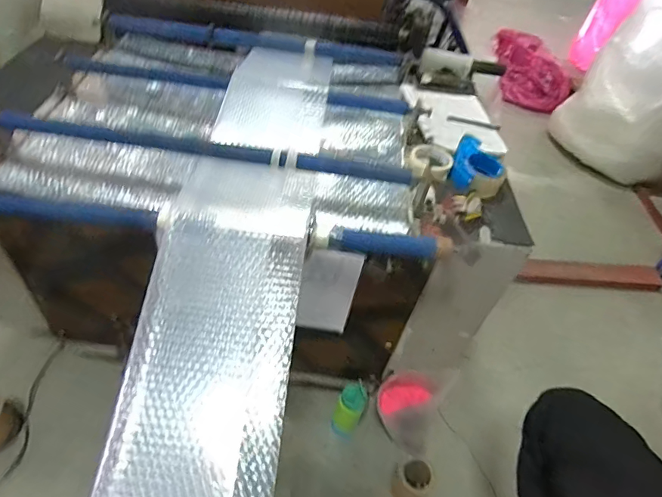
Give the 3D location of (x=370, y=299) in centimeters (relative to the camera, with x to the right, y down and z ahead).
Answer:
(8.8, 11.5, 102.3)

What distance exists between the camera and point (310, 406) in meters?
1.294

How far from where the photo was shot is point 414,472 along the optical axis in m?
1.178

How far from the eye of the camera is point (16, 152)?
35.13 inches

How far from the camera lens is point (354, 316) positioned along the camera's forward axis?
108.4 centimetres

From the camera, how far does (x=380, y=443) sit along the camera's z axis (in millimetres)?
1267

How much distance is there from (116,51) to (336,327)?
98.2cm

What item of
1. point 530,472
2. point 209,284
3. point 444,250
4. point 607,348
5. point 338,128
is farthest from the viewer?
point 607,348

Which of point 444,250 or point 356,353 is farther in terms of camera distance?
point 356,353

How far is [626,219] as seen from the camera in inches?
97.37

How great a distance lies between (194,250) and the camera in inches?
26.45

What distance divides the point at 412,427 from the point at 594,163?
1.922 metres

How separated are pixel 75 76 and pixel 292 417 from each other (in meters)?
1.086

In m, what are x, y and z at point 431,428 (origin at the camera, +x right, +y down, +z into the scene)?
(0.272, 0.496, 1.249)

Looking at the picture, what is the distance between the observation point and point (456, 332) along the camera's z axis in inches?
42.89

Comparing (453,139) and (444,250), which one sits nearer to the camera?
(444,250)

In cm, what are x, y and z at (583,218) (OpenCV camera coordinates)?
(139.2, -16.7, 254.3)

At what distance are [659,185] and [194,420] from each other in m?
2.681

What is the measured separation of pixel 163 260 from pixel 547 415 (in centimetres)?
77.3

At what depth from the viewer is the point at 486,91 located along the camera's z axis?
6.790 feet

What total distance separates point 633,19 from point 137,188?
2509 mm

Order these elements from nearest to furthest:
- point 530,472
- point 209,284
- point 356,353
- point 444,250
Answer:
1. point 209,284
2. point 444,250
3. point 530,472
4. point 356,353
